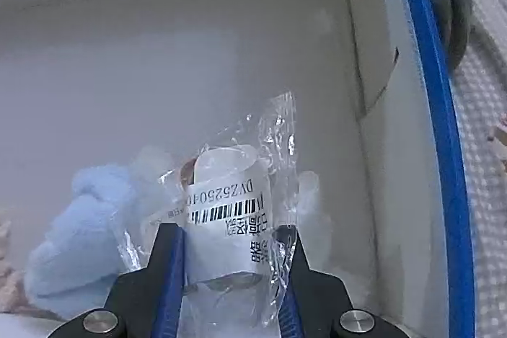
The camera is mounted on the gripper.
Keeping the paper tag at (226, 211) where it is, which way must the white box at (30, 22) be moved to reach it, right or left?
=> Right
For reaching the white box at (30, 22), does the paper tag at (226, 211) go up or down in the picture?
=> Up
Is the paper tag at (226, 211) less broad than 1 cm? Write 1 for yes and 0 for no.
=> 0
If the robot picked up the paper tag at (226, 211) and set it down at the white box at (30, 22), would the object move farther from the camera or closer to the camera?
=> Farther
